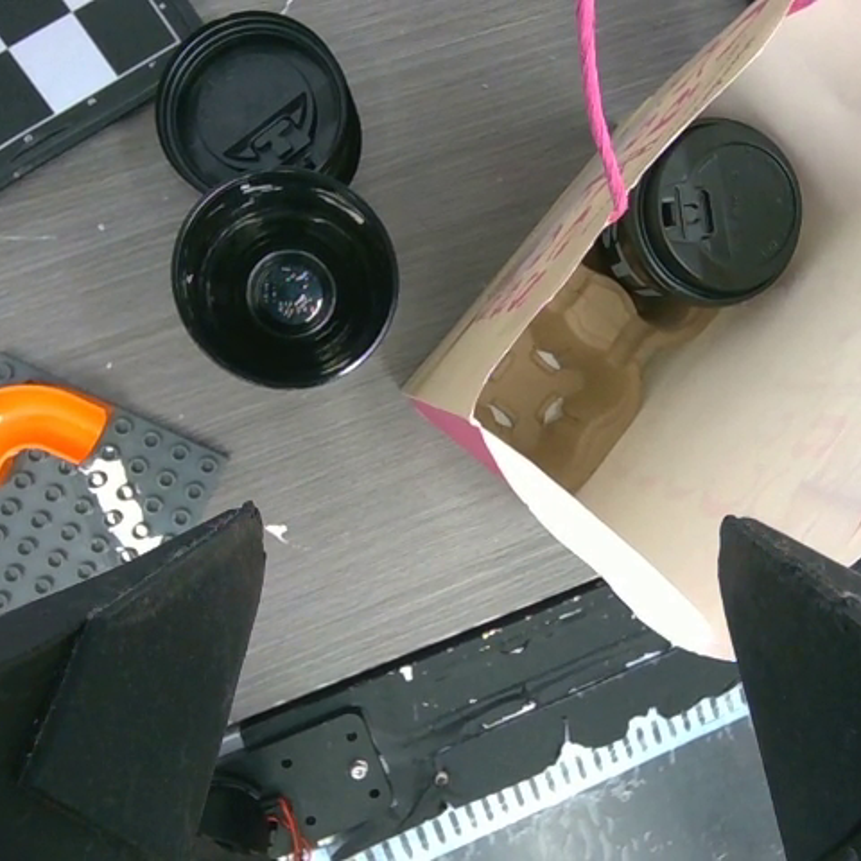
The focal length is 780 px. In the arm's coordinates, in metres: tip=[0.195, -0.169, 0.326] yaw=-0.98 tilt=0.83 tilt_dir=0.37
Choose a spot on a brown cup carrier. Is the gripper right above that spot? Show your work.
Brown cup carrier: pixel (562, 393)
Spot straight below the gripper: (369, 431)
Gap right in the picture ≈ 0.112 m
Gap up in the picture ≈ 0.023 m
Picture right, in the arm's axes = (cos(yaw), sin(yaw)) = (cos(-0.98), sin(-0.98)) = (0.557, -0.830)
Picture up, in the arm's axes = (-sin(yaw), cos(yaw)) = (0.830, 0.557)
Move = gap right × picture right + gap up × picture up = 0.112 × (0.557, -0.830) + 0.023 × (0.830, 0.557) = (0.081, -0.080) m
Goal = tip + move = (0.195, -0.169) + (0.081, -0.080) = (0.276, -0.249) m
Distance to move = √(0.081² + (-0.080)²) = 0.114 m
Lined up (within 0.02 m)? 0.114 ≥ 0.02, so no
